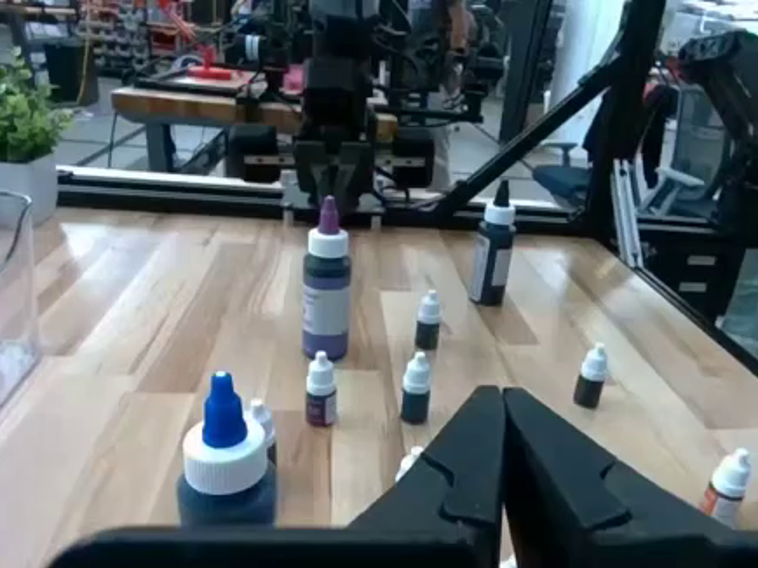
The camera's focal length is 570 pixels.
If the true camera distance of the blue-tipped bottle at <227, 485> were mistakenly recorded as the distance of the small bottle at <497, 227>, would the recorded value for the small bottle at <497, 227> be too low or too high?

too low

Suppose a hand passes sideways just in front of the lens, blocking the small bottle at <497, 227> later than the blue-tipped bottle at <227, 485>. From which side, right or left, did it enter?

left

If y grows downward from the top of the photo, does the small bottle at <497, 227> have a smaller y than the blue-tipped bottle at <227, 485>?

yes

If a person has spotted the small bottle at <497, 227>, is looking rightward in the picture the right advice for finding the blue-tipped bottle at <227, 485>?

no

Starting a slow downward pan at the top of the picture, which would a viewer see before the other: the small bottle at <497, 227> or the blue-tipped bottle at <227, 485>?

the small bottle

